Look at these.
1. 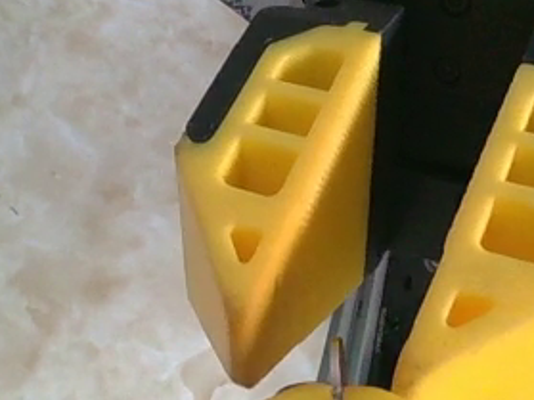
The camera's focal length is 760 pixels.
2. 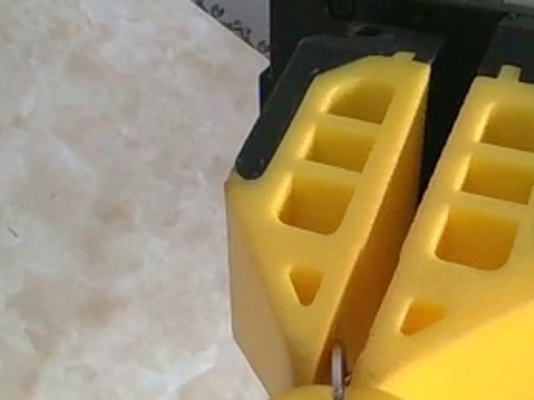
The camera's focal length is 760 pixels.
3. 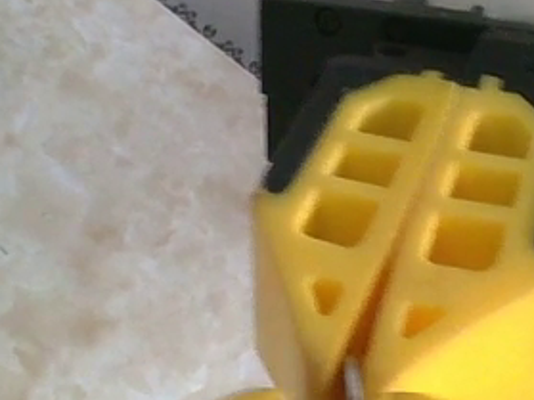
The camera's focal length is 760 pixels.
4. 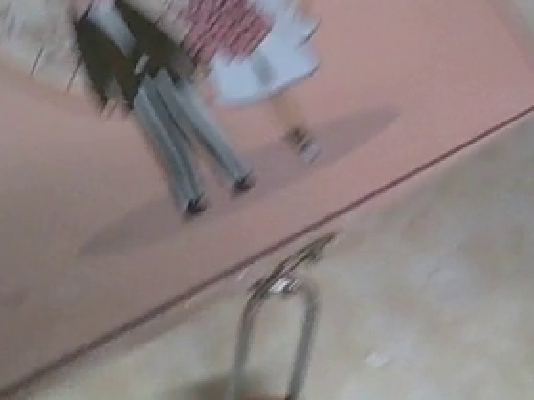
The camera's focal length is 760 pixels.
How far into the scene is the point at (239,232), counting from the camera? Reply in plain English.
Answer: 0.192 meters or so.
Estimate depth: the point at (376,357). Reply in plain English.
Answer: 0.292 meters.
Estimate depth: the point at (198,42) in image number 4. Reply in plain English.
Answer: 0.208 meters.
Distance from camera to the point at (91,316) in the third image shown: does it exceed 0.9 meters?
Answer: no
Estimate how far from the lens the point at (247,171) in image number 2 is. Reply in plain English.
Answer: The point at (247,171) in image number 2 sits about 0.124 meters away.
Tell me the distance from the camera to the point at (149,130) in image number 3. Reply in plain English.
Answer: It's 0.574 meters away.
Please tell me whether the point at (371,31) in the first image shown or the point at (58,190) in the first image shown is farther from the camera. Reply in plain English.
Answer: The point at (58,190) in the first image shown is deeper.
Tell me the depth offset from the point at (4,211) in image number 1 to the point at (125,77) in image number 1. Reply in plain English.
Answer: 0.118 meters farther.
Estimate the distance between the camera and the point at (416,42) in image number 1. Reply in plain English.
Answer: The depth is 0.155 meters.
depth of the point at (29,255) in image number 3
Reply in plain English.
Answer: It's 0.449 meters away.
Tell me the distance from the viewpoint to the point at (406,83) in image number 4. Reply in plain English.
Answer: It's roughly 0.233 meters from the lens.
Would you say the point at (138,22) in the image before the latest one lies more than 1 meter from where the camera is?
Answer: no
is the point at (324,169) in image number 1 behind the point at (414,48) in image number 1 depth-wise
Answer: no
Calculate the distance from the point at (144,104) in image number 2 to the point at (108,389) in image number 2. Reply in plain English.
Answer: 0.229 meters or so.
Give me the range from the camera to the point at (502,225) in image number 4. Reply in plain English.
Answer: Approximately 0.341 meters.
